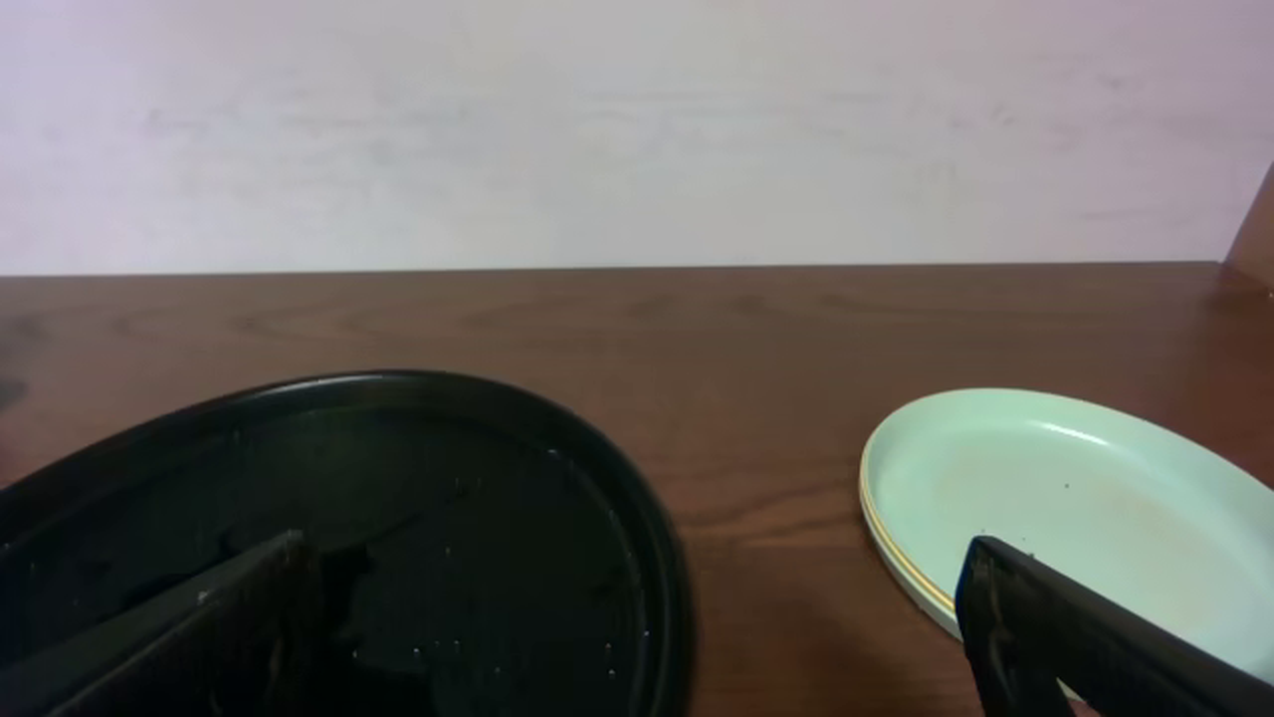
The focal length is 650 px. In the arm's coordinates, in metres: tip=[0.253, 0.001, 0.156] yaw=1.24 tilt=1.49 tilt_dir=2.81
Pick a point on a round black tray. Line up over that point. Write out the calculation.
Round black tray: pixel (474, 514)
Where the gripper would land: below the image
Error right in the image ~ -0.095 m
Error up in the image ~ 0.194 m
Image right, in the arm's axes = (cos(yaw), sin(yaw)) = (cos(1.24), sin(1.24)) = (0.325, 0.946)
Image up, in the arm's axes = (-sin(yaw), cos(yaw)) = (-0.946, 0.325)
Move = error right * image right + error up * image up = -0.095 * (0.325, 0.946) + 0.194 * (-0.946, 0.325) = (-0.214, -0.027) m
Goal = tip + move = (0.253, 0.001) + (-0.214, -0.027) = (0.039, -0.026) m
Length of the move = sqrt((-0.214)**2 + (-0.027)**2) = 0.216 m
Already lined up (within 0.02 m)? 0.216 >= 0.02, so no
